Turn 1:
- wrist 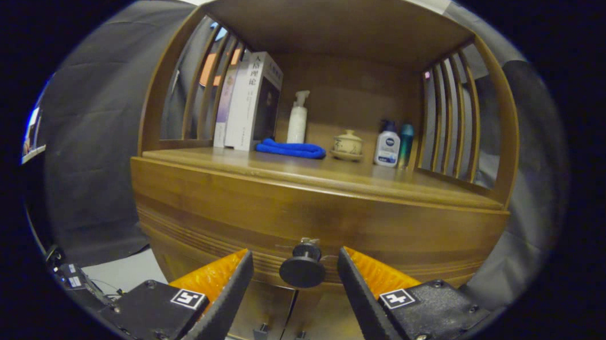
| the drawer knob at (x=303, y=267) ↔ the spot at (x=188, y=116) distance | 0.354 m. |
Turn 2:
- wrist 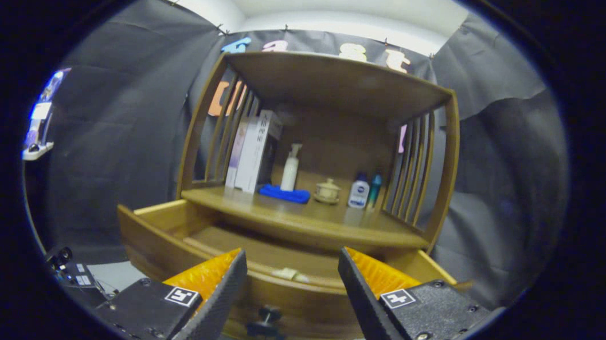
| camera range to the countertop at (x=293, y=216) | 0.360 m. |
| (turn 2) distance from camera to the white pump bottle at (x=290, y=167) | 0.614 m. |
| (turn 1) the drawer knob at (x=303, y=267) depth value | 0.114 m. |
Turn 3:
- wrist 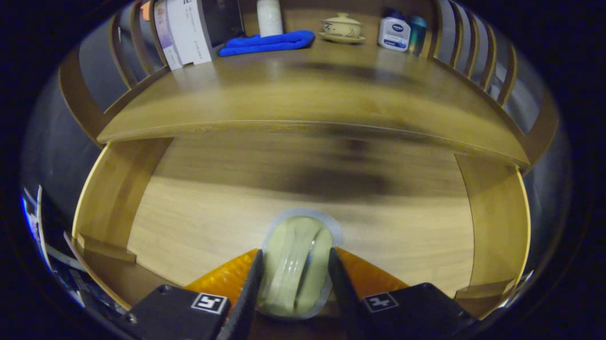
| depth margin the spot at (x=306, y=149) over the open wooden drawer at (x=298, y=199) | 0.047 m. |
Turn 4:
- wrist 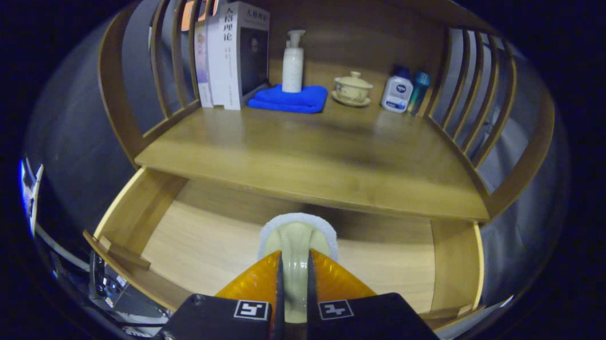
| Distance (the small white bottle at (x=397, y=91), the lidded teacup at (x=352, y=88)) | 0.122 m. |
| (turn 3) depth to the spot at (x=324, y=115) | 0.104 m. |
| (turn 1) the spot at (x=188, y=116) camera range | 0.296 m. |
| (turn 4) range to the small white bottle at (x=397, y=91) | 0.352 m. |
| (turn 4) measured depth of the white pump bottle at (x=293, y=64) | 0.340 m. |
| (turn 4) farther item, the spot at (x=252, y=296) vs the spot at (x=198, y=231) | The spot at (x=198, y=231). |
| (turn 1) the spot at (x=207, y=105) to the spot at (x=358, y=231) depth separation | 0.194 m. |
